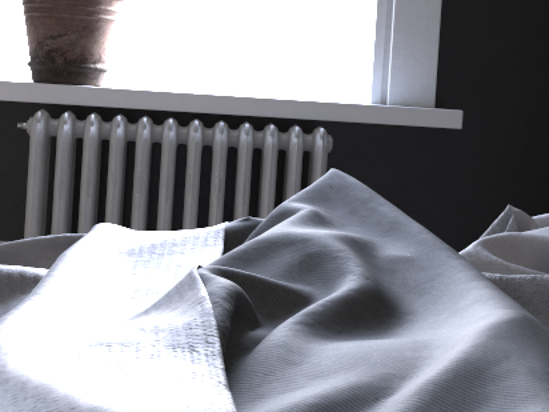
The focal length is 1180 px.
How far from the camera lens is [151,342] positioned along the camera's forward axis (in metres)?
1.03

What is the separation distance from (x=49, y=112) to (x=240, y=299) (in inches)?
132

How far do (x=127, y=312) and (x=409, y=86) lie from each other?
314cm

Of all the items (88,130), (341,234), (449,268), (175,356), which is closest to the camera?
(175,356)

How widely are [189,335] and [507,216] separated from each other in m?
0.96

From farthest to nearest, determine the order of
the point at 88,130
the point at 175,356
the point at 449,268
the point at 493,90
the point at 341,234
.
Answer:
the point at 493,90 → the point at 88,130 → the point at 341,234 → the point at 449,268 → the point at 175,356

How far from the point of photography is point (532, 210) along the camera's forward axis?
15.0ft

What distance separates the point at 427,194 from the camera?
4.54m

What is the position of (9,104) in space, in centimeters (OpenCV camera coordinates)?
(-96, -37, 441)

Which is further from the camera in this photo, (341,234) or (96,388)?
(341,234)

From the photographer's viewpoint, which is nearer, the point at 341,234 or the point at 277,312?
the point at 277,312

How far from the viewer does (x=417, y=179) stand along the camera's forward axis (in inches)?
178

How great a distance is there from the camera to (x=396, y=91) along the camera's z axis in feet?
14.3

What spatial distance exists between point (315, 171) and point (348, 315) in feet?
9.63

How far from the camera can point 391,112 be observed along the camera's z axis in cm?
420

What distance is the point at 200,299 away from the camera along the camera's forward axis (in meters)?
1.14

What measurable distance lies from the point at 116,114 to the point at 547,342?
3.56 m

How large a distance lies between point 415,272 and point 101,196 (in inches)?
124

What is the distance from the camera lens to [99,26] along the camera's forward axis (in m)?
4.13

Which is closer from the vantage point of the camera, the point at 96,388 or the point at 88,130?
the point at 96,388

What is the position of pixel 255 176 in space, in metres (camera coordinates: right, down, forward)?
(-0.07, -0.11, 4.49)

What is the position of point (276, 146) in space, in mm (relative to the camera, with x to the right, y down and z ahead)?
(8, -208, 4104)

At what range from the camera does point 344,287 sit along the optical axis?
4.14 feet
